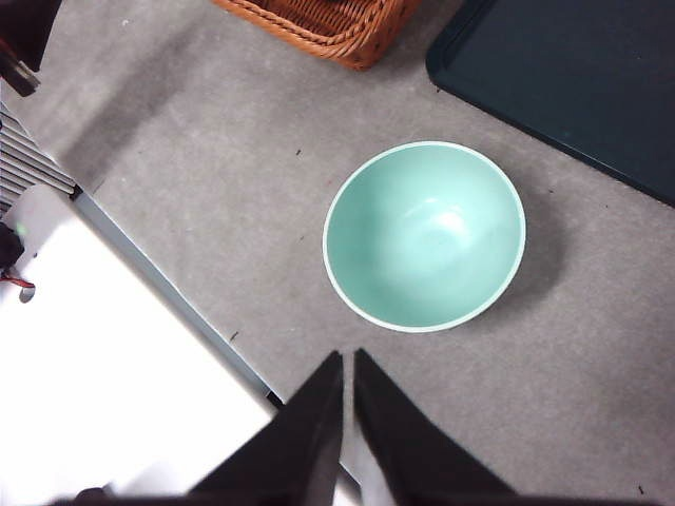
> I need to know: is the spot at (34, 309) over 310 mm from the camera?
yes
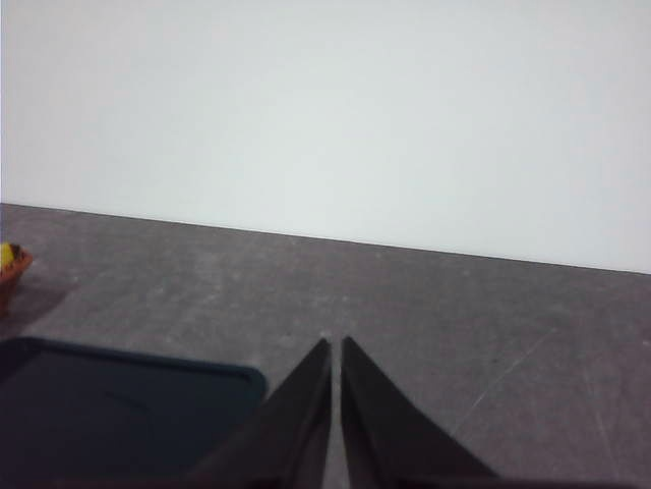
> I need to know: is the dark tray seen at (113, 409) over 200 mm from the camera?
yes
